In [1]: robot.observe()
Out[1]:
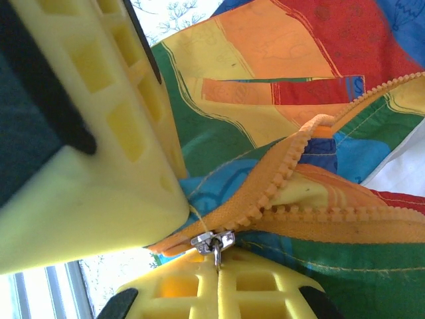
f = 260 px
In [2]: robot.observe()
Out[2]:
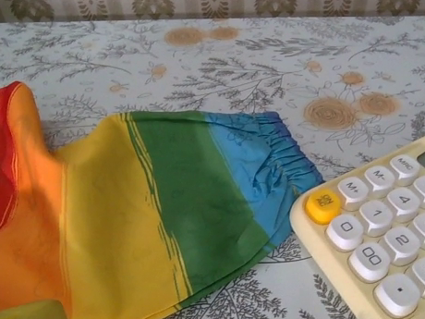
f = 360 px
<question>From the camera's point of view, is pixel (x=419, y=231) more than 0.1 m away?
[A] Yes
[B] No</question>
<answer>A</answer>
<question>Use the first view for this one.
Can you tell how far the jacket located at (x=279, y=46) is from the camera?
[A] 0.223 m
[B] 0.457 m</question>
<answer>A</answer>
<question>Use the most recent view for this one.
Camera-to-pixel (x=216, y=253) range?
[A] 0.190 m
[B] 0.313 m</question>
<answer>A</answer>
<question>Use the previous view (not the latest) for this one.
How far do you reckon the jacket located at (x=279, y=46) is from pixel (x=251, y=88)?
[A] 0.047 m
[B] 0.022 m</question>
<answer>A</answer>
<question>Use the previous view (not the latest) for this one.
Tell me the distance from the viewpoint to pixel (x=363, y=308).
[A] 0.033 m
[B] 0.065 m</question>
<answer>B</answer>
